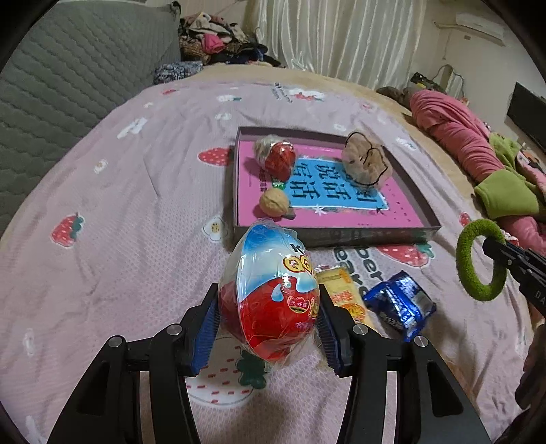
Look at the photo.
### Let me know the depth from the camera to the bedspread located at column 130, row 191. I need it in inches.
That's 9.6 inches.

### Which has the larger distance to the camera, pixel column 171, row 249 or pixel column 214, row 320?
Pixel column 171, row 249 is farther.

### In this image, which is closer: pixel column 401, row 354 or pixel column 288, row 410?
Should be pixel column 401, row 354.

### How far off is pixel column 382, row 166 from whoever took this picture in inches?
About 11.8 inches from the camera.

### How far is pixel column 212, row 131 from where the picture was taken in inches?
The camera is 14.3 inches from pixel column 212, row 131.

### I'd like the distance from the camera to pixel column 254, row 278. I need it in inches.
3.3 inches.

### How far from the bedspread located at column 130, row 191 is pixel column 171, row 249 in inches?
Somewhere around 5.0 inches.

